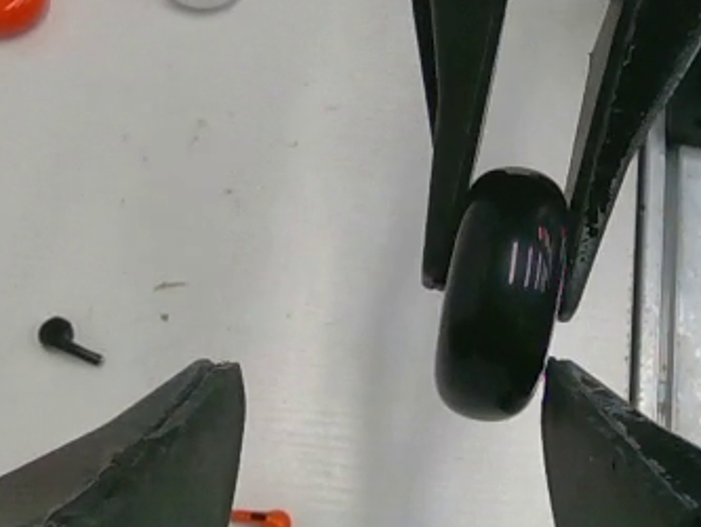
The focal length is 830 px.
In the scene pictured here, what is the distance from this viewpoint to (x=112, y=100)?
1.462 ft

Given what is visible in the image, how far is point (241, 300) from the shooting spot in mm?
412

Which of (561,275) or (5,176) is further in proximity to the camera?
(5,176)

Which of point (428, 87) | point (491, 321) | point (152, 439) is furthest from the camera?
point (428, 87)

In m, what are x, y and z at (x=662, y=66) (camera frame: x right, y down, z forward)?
(0.054, -0.034, 0.141)

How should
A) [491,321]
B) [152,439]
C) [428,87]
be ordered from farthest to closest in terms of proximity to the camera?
[428,87] → [491,321] → [152,439]

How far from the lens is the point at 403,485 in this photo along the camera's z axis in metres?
0.386

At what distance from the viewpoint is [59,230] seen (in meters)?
0.421

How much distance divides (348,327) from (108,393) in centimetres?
11.9

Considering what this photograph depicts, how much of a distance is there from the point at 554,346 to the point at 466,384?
274 mm

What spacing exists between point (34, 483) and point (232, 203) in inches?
13.53

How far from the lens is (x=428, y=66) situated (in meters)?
0.188

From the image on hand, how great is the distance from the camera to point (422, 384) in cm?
40.2

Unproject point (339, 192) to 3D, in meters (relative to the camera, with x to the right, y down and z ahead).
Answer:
(-0.005, -0.036, 0.432)

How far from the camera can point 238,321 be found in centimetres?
40.9

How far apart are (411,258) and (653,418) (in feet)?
0.474

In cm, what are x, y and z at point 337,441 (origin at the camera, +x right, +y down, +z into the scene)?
(-0.6, 8.5, 39.2)

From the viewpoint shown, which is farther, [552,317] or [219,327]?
[219,327]

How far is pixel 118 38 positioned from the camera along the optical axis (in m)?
0.457

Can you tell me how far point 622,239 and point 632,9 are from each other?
307mm

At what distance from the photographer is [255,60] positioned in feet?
1.495

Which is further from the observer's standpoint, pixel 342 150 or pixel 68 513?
pixel 342 150

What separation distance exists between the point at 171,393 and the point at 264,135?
328 millimetres
